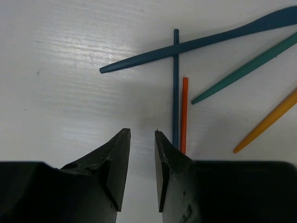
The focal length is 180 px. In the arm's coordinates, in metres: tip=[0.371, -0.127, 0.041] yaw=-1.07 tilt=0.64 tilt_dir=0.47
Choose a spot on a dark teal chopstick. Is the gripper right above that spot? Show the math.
Dark teal chopstick: at (176, 88)
Spot straight below the gripper: (141, 123)
Offset right in the picture ≈ 0.031 m
Offset up in the picture ≈ 0.033 m
Picture right, in the arm's axes = (cos(yaw), sin(yaw)) = (cos(-1.07), sin(-1.07)) = (0.480, -0.877)
Picture up, in the arm's axes = (-sin(yaw), cos(yaw)) = (0.877, 0.480)
Move = offset right × picture right + offset up × picture up = 0.031 × (0.480, -0.877) + 0.033 × (0.877, 0.480) = (0.044, -0.011) m
Target = tip + move = (0.371, -0.127) + (0.044, -0.011) = (0.415, -0.138) m
Length of the move = √(0.044² + (-0.011)²) = 0.045 m
Lined up (within 0.02 m)? 0.045 ≥ 0.02, so no
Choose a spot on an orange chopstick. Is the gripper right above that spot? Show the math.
Orange chopstick: at (184, 114)
Spot straight below the gripper: (141, 123)
Offset right in the picture ≈ 0.039 m
Offset up in the picture ≈ 0.011 m
Picture right, in the arm's axes = (cos(yaw), sin(yaw)) = (cos(-1.07), sin(-1.07)) = (0.480, -0.877)
Picture up, in the arm's axes = (-sin(yaw), cos(yaw)) = (0.877, 0.480)
Move = offset right × picture right + offset up × picture up = 0.039 × (0.480, -0.877) + 0.011 × (0.877, 0.480) = (0.028, -0.029) m
Target = tip + move = (0.371, -0.127) + (0.028, -0.029) = (0.399, -0.156) m
Length of the move = √(0.028² + (-0.029)²) = 0.040 m
Lined up (within 0.02 m)? 0.040 ≥ 0.02, so no
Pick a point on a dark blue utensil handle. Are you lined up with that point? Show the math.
Dark blue utensil handle: at (199, 44)
Spot straight below the gripper: (141, 123)
Offset right in the picture ≈ 0.048 m
Offset up in the picture ≈ 0.072 m
Picture right, in the arm's axes = (cos(yaw), sin(yaw)) = (cos(-1.07), sin(-1.07)) = (0.480, -0.877)
Picture up, in the arm's axes = (-sin(yaw), cos(yaw)) = (0.877, 0.480)
Move = offset right × picture right + offset up × picture up = 0.048 × (0.480, -0.877) + 0.072 × (0.877, 0.480) = (0.086, -0.008) m
Target = tip + move = (0.371, -0.127) + (0.086, -0.008) = (0.457, -0.135) m
Length of the move = √(0.086² + (-0.008)²) = 0.086 m
Lined up (within 0.02 m)? 0.086 ≥ 0.02, so no
